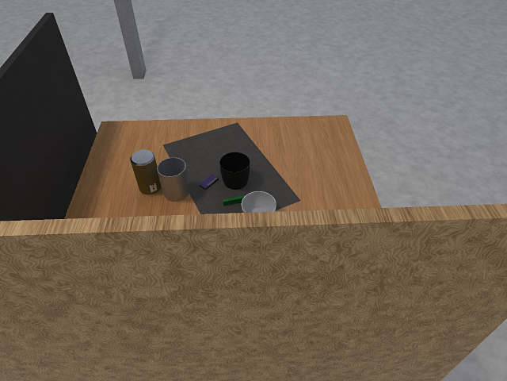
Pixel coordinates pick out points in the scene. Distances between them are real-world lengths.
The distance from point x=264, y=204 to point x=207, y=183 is 191 millimeters.
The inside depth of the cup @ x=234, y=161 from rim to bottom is 71 millimeters.
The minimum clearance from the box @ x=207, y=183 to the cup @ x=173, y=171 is 31 millimeters.
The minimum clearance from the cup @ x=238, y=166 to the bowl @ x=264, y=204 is 64 millimeters.
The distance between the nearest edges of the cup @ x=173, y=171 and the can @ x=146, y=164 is 11 millimeters.
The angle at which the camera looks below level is 46°.
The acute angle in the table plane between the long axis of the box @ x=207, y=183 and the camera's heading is 38°.
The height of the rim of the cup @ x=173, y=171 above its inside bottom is 96 millimeters.
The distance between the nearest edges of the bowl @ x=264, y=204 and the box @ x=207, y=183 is 140 millimeters.
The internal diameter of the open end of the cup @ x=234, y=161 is 85 millimeters.
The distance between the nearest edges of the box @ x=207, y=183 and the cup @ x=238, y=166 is 14 millimeters.
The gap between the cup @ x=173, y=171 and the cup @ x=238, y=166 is 95 millimeters.
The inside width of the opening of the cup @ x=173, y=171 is 75 millimeters.
